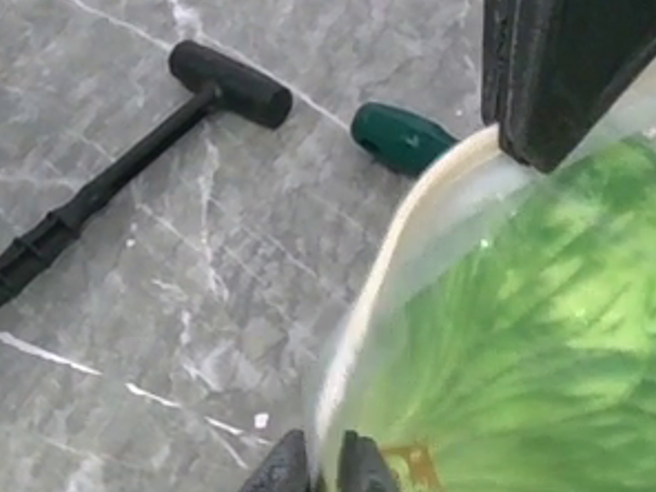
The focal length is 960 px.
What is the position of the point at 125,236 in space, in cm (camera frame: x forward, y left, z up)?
(46.7, 9.7, 0.4)

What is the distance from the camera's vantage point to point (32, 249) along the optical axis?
1.475ft

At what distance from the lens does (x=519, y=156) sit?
0.548 feet

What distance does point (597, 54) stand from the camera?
6.26 inches

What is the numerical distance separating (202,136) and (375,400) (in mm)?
371

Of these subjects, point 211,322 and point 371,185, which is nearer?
point 211,322

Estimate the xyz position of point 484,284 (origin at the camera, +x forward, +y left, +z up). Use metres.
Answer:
(0.171, -0.028, -0.007)

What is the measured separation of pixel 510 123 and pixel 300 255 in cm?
29.0

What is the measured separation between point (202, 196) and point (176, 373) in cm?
10.4

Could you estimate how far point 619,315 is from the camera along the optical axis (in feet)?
0.569

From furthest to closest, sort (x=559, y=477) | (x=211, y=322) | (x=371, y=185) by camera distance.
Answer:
(x=371, y=185)
(x=211, y=322)
(x=559, y=477)

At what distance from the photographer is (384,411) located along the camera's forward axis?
0.156 m

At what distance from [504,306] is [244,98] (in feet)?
1.144

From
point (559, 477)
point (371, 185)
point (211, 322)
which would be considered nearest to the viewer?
point (559, 477)

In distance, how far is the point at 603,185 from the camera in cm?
17.9

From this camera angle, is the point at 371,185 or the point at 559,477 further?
the point at 371,185

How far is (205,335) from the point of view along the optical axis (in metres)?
0.424

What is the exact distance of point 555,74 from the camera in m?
0.158

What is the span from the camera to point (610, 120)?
7.25 inches

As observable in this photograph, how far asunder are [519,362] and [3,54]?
1.554 feet

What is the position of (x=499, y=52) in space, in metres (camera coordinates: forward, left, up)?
(0.164, -0.029, 0.032)
